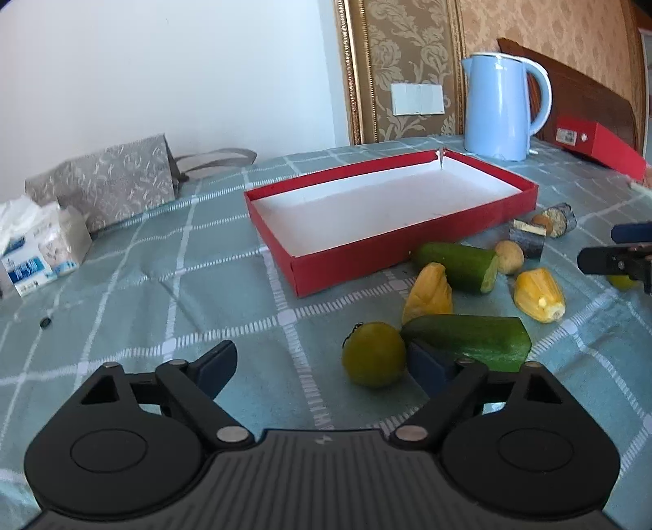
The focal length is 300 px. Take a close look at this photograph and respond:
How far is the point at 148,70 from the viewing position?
1.785 feet

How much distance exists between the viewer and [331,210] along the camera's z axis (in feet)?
1.15

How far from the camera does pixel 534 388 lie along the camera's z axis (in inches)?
3.02

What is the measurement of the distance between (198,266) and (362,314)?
0.17m

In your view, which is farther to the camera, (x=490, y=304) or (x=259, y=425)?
(x=490, y=304)

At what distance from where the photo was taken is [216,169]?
593mm

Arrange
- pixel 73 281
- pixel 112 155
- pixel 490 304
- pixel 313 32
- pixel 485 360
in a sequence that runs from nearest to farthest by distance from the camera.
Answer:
pixel 485 360
pixel 490 304
pixel 73 281
pixel 112 155
pixel 313 32

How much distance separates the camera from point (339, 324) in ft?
0.67

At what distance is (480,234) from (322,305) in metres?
0.18

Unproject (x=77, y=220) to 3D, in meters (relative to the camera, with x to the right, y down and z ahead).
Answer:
(-0.367, -0.076, 0.342)

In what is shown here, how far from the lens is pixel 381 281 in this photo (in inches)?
9.39

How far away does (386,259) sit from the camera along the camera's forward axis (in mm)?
239

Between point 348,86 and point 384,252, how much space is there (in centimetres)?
59.7

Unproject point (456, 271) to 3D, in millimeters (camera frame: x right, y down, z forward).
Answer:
(97, 0, 206)

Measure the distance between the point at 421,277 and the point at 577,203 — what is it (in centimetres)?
37.5

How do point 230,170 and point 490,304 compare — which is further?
point 230,170

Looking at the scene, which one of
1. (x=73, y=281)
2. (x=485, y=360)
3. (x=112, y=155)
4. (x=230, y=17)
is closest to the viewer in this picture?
(x=485, y=360)

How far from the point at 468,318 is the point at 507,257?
0.10m

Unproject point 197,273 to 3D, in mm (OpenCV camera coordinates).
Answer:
(-120, 2, 274)

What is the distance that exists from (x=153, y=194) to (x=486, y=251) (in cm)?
47.4

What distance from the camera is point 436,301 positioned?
0.18 metres

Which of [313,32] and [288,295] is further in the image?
[313,32]

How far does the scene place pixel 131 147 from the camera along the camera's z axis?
0.39 meters
